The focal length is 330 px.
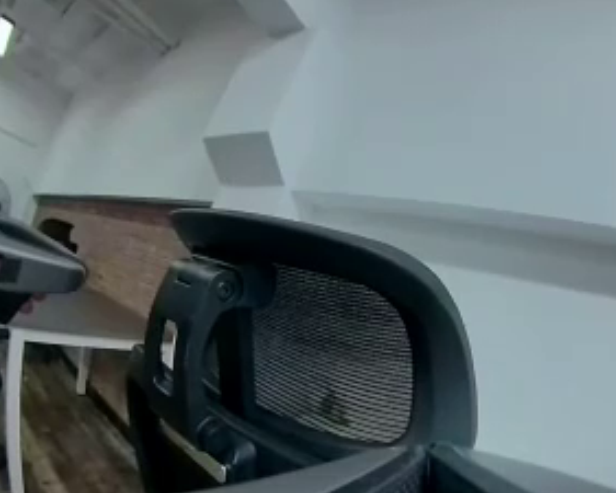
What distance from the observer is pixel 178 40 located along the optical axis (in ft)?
9.637

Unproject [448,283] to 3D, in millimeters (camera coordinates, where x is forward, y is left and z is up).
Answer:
(1005, -448, -118)

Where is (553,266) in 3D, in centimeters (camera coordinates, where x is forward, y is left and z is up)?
(81.4, -73.1, -4.6)

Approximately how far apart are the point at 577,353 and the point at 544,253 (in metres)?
0.336

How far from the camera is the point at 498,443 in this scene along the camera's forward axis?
2.500ft

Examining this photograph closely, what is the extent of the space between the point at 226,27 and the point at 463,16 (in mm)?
1915

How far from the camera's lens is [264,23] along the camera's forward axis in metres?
1.423

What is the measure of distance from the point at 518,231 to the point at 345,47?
1.130 m

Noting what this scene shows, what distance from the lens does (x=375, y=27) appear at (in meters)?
1.395

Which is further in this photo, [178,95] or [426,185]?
[178,95]

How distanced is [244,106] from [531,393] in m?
1.485

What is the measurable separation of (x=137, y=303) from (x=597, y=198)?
8.242 feet

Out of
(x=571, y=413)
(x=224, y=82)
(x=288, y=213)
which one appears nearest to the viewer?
(x=571, y=413)

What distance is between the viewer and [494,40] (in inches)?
40.12

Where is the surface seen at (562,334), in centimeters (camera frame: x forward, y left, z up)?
(74.3, -72.3, -25.2)

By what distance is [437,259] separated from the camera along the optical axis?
105.1 cm

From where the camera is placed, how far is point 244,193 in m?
1.473

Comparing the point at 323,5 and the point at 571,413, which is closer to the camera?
the point at 571,413

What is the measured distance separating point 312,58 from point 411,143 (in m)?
0.577

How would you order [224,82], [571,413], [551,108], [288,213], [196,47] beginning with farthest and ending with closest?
[196,47], [224,82], [288,213], [551,108], [571,413]

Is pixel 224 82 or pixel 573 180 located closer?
pixel 573 180

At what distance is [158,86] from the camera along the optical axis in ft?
9.098

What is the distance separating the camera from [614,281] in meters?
0.684
